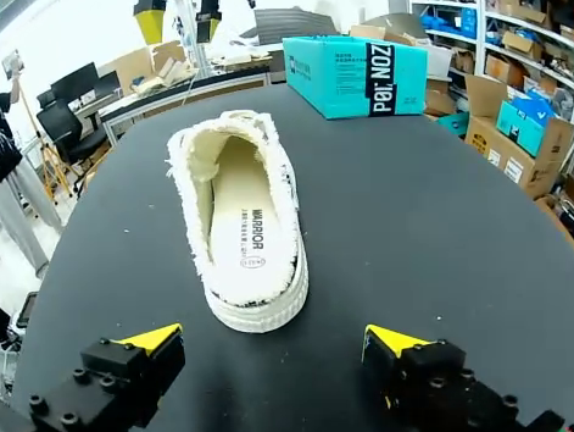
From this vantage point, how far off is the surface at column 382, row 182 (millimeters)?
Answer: 286 millimeters
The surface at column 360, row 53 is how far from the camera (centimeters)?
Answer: 35.9 centimeters
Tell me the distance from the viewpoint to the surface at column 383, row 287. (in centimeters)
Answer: 18.3 centimeters
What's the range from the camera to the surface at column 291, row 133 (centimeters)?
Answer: 40.7 centimeters
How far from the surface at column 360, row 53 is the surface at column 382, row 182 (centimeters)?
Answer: 24.8 centimeters
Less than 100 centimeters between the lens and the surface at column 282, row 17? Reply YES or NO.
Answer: NO
